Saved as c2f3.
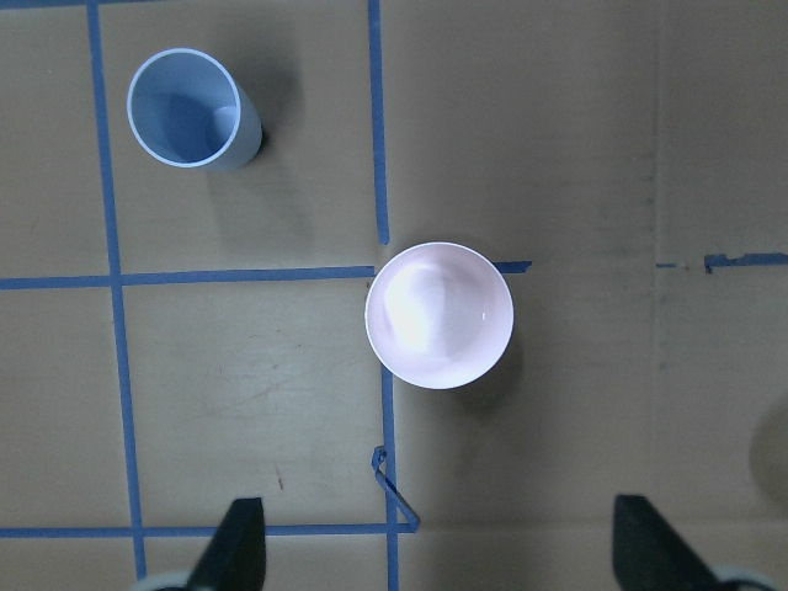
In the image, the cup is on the left.
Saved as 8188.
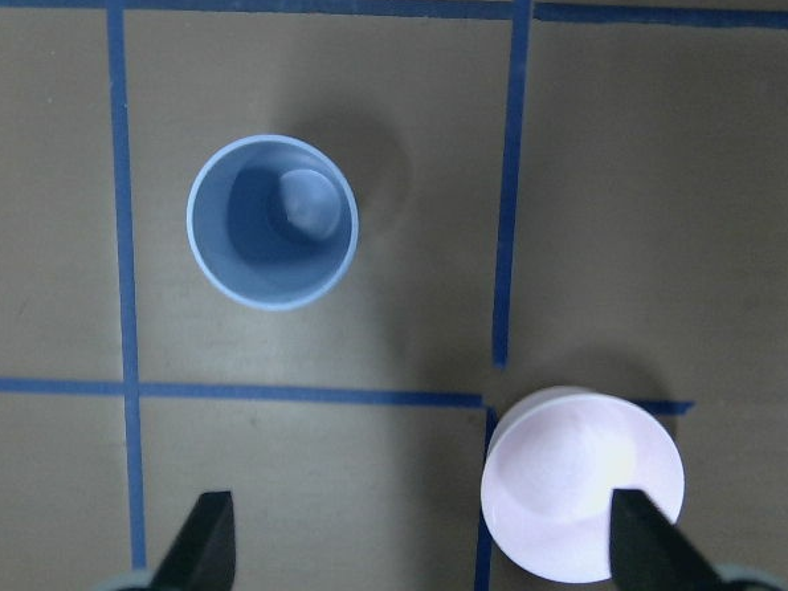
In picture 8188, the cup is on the right.
